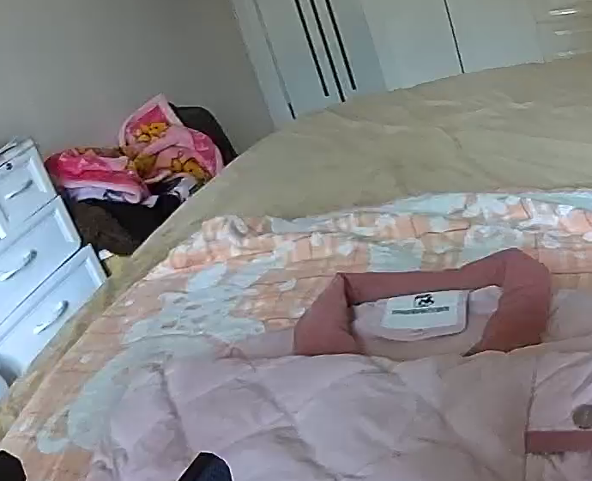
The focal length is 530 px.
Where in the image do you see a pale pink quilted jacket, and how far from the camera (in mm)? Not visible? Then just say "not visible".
415,473, 252 millimeters
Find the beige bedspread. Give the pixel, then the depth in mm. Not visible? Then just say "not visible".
535,130, 874 millimeters
